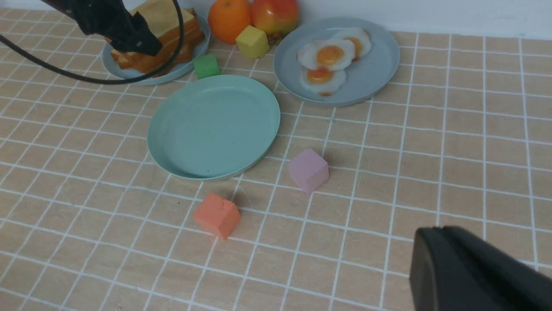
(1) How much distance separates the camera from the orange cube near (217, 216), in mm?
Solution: It's about 440 mm away.
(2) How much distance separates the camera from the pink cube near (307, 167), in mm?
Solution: It's about 460 mm away.
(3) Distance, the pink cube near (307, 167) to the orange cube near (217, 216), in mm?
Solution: Around 118 mm.
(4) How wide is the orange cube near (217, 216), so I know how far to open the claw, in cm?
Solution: Around 4.8 cm, I'd say.
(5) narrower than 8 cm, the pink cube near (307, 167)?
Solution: yes
